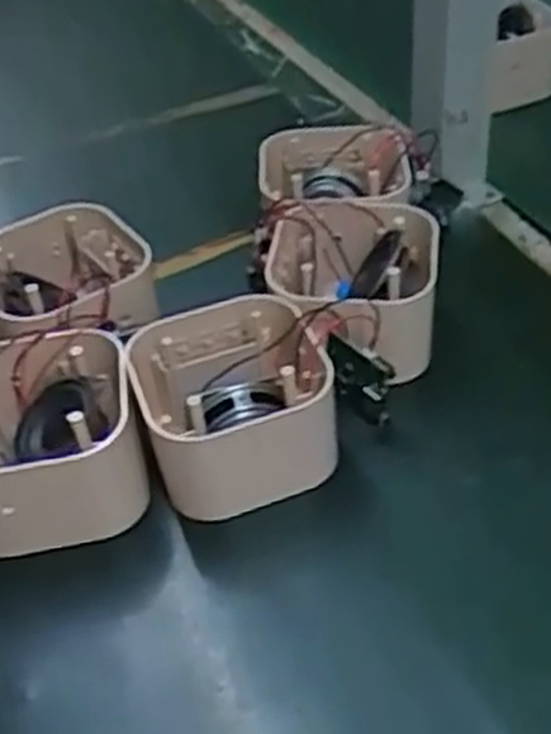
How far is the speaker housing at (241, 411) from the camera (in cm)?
48.3
